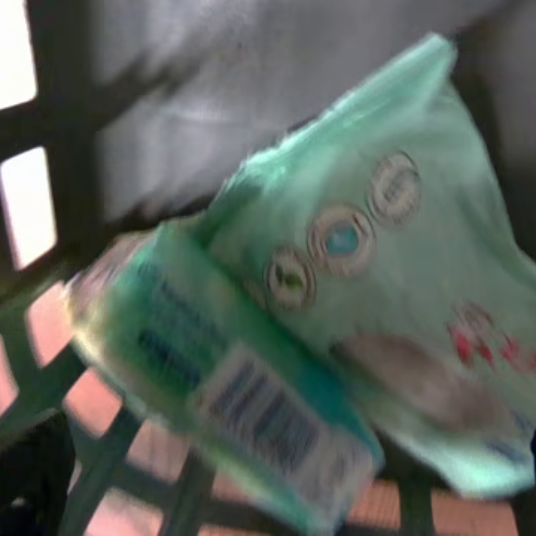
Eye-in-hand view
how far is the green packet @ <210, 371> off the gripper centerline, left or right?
Left 16 millimetres.
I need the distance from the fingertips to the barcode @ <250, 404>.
11 millimetres.
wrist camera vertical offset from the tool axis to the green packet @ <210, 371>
Up 13 millimetres.
